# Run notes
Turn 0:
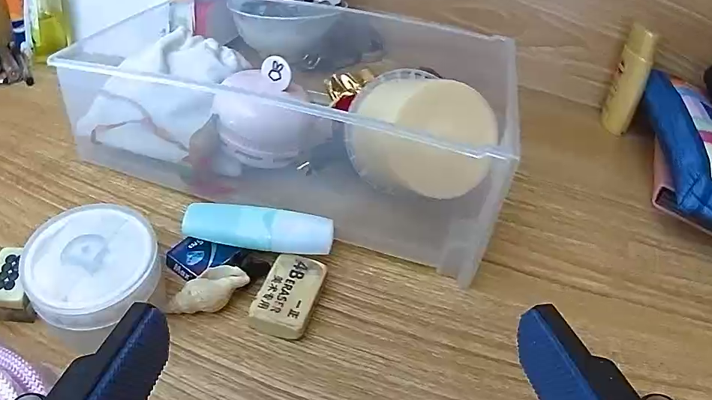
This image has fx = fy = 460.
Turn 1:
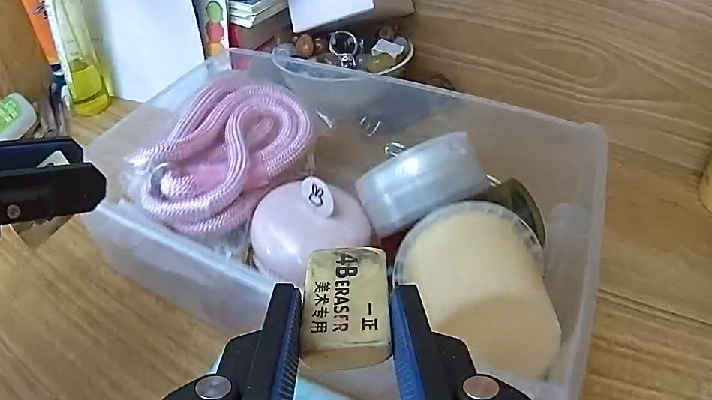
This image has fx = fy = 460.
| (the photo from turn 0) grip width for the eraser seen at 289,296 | 2.5 centimeters |
